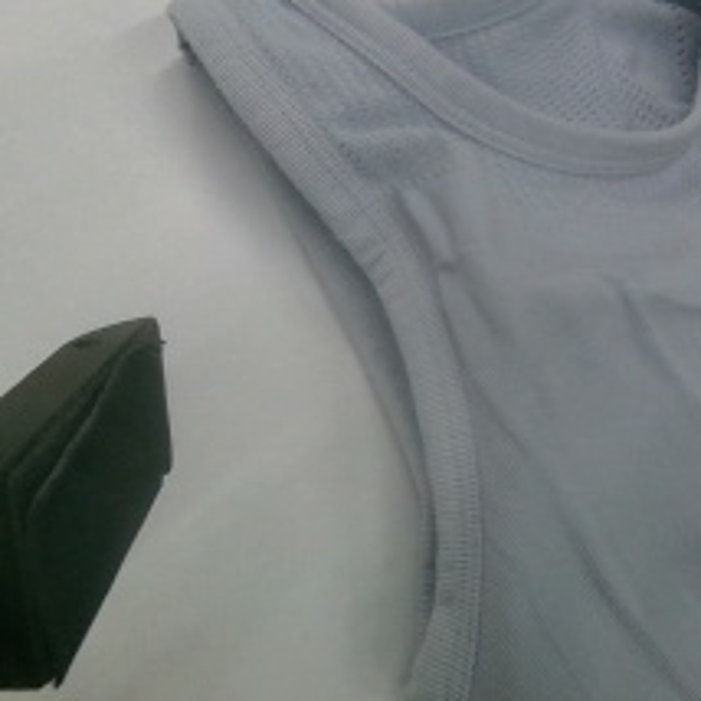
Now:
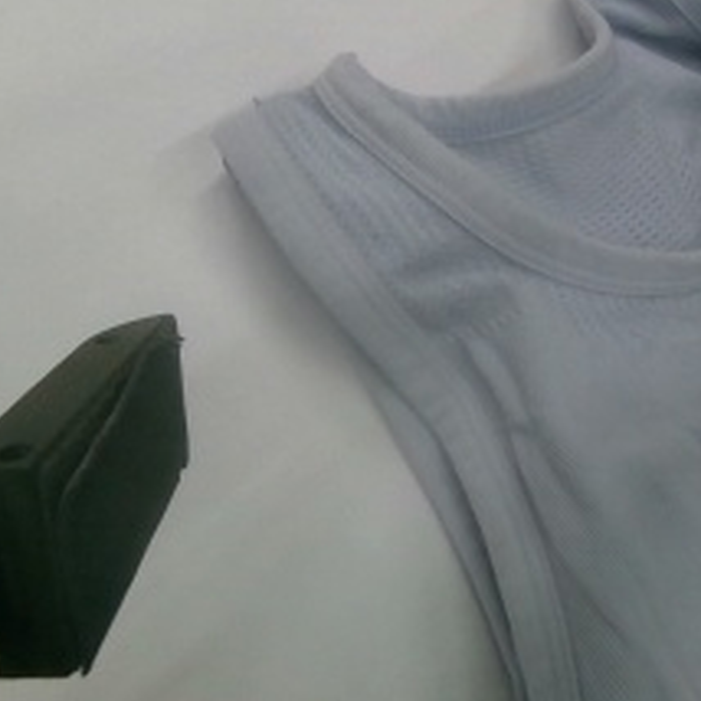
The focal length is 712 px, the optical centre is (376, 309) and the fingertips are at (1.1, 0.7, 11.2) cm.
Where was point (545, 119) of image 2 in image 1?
[486, 21]
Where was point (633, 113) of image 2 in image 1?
[576, 24]
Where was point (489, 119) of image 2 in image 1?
[431, 15]
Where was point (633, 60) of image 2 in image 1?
out of view
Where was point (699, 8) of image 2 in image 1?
out of view
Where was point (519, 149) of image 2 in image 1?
[459, 49]
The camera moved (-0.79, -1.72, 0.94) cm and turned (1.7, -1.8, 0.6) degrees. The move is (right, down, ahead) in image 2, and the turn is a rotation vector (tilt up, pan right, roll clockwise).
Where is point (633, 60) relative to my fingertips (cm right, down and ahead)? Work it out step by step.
Match in image 1: out of view, so can't triangulate
Estimated depth ≈ 24.5 cm
Right of the camera = (x - centre x) × depth / focal length = (633 - 376) × 24.5 / 712 = 8.8 cm
Down from the camera = (y - centre y) × depth / focal length = (60 - 309) × 24.5 / 712 = -8.6 cm
Offset = (right, down, depth) - fingertips = (8.8, -8.6, 24.5) - (1.1, 0.7, 11.2) = (7.7, -9.3, 13.3) cm
Between the fingers? no
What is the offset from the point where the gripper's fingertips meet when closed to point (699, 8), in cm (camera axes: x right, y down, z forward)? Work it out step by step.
Match in image 1: out of view, so can't triangulate
Estimated depth ≈ 25.4 cm
Right of the camera ≈ 11.6 cm
Down from the camera ≈ -10.9 cm
Offset = (right, down, depth) - fingertips = (11.6, -10.9, 25.4) - (1.1, 0.7, 11.2) = (10.5, -11.6, 14.2) cm
Between the fingers? no
